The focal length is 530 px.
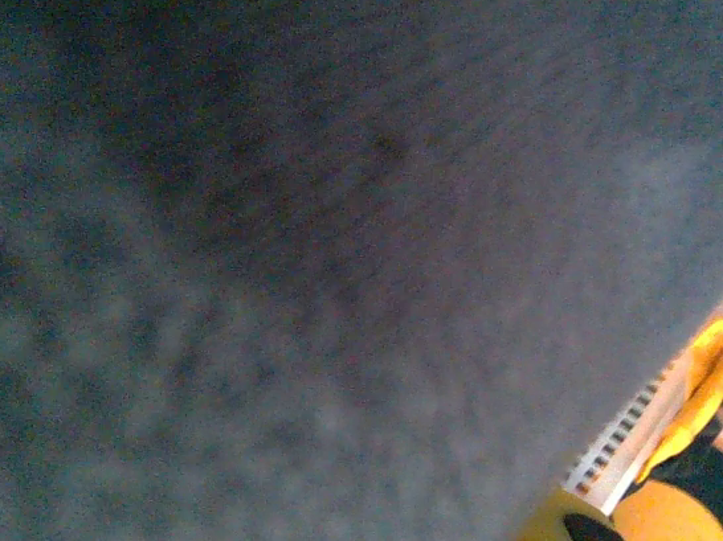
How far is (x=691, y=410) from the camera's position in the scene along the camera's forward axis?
0.32m

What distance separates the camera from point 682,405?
32.7 centimetres

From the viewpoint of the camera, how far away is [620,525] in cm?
56.0

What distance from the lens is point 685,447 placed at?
0.35 metres

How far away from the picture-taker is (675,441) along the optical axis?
0.32 metres

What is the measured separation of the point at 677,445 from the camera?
0.32 metres

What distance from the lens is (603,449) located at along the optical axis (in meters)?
0.35

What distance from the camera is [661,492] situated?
565mm
